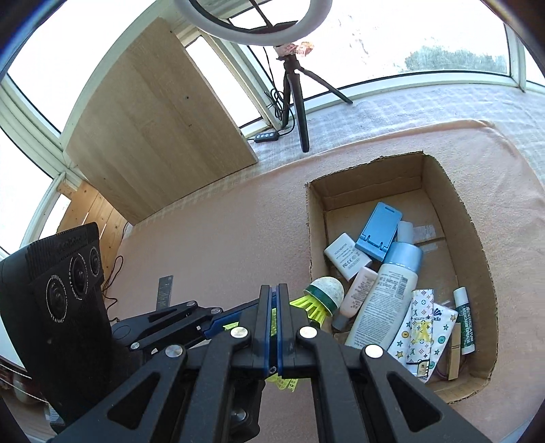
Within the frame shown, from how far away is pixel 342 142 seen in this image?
35.3cm

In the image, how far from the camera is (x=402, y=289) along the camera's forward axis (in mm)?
172

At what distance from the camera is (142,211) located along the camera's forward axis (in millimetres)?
598

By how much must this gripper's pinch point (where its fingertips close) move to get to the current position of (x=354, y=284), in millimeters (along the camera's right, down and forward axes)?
(82, 12, 71)

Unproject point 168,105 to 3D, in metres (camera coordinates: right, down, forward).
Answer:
(-0.220, -0.275, 0.339)

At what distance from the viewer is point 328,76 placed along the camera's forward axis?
0.399 metres

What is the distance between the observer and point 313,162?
0.358 meters

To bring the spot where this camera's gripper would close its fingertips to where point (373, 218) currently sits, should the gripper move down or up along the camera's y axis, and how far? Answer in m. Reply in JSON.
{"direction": "up", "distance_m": 0.058}

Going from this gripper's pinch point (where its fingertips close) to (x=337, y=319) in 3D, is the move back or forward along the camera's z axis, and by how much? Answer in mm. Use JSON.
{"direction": "forward", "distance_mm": 75}

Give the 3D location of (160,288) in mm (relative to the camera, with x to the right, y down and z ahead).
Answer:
(-247, 114, 405)

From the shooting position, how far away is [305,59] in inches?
14.46

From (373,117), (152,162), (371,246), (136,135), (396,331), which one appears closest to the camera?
(396,331)

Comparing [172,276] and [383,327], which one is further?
[172,276]

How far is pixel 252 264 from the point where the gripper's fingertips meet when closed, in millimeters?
192

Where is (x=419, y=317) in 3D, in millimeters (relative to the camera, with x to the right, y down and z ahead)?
(128, 71, 142)

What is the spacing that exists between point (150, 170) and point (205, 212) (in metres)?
0.219

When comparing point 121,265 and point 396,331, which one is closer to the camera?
point 396,331

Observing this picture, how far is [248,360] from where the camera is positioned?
6.8cm

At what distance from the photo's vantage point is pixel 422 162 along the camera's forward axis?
0.201 metres

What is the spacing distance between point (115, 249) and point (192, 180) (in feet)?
1.540

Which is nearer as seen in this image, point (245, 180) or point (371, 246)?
point (371, 246)

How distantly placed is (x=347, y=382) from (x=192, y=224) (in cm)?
45.5

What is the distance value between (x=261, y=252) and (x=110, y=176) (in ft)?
1.816

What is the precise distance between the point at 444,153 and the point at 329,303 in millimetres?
316

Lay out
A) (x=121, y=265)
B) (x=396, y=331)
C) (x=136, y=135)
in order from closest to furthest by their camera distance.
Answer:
(x=396, y=331), (x=136, y=135), (x=121, y=265)

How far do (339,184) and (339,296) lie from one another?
0.165 m

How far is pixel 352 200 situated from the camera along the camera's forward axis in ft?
0.888
